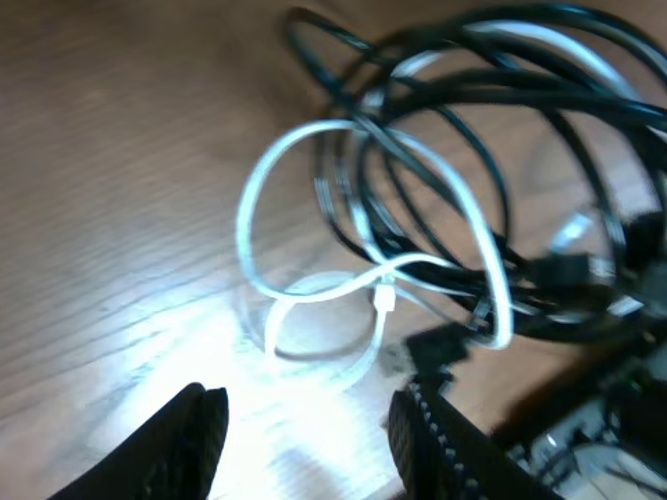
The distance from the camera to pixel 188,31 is 22.4 centimeters.
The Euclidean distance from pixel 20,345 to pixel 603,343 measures 42.3 centimeters.
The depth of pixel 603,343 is 38.9 centimeters.
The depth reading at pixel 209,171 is 24.2 centimeters.
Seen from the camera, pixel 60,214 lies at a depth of 21.7 centimeters.
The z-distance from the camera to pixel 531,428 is 35.5 centimeters.
